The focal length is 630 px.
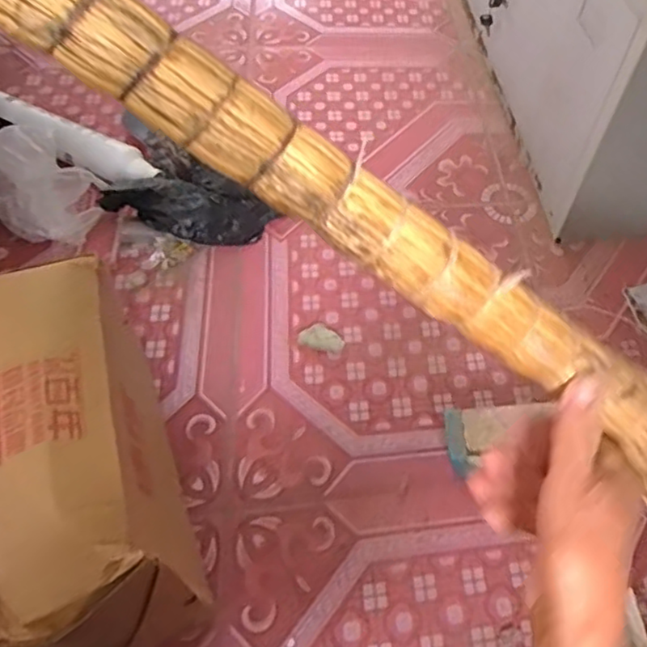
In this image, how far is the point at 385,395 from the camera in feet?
2.57

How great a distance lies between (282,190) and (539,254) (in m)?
0.68

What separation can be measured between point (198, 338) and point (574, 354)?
0.57 meters

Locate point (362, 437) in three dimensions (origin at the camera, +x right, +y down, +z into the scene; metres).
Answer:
(0.050, 0.123, 0.761)

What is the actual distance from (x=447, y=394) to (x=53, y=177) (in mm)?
562

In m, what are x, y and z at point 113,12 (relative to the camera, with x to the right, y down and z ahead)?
(-0.081, -0.121, 0.242)

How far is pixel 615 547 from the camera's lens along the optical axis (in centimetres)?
31.5

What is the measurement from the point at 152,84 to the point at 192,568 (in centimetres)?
53.0

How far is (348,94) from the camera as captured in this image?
3.409 ft

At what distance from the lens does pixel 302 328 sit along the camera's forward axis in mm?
831

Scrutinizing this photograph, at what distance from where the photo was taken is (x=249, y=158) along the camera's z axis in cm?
27.2

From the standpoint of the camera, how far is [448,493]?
2.394ft

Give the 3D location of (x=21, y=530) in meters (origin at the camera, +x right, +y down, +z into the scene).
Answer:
(-0.197, 0.132, 0.499)

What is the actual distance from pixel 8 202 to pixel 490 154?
69.6cm

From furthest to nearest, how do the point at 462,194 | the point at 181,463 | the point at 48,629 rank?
the point at 462,194 → the point at 181,463 → the point at 48,629

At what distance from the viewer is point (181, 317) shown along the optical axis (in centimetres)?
85.5

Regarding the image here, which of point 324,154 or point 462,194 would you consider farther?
point 462,194

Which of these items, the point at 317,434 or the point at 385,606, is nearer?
the point at 385,606

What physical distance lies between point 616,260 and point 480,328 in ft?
2.10

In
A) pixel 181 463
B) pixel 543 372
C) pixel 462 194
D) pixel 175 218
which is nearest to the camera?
pixel 543 372

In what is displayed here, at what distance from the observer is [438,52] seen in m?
1.10

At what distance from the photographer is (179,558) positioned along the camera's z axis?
647 mm

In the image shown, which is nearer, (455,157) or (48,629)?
(48,629)
